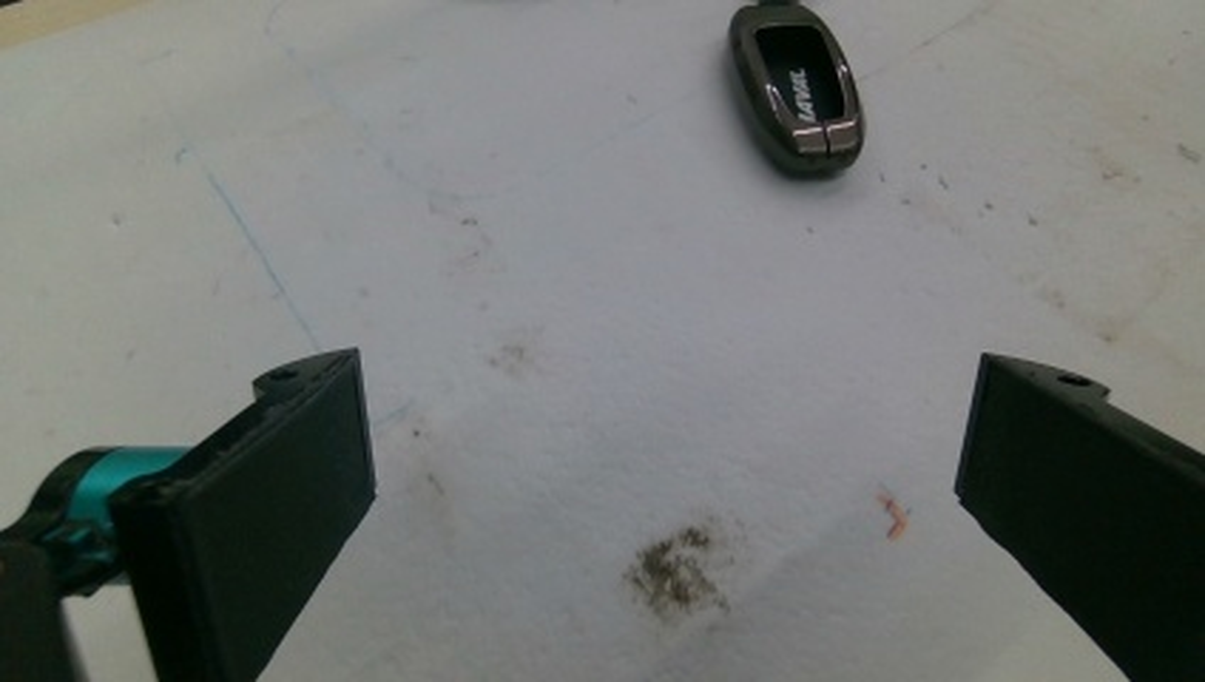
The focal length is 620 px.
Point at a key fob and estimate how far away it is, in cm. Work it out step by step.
Pixel: (791, 69)
Edges: (748, 101), (849, 70)
Span in pixels = sqrt((849 - 748)**2 + (101 - 70)**2) = 106 px
True span ~ 4.0 cm
Depth = focal length * true span / span in pixels = 620 * 4.0 / 106 = 23.4 cm
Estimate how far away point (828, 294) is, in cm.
18.5
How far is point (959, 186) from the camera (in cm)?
21.2
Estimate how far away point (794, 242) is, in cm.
19.8
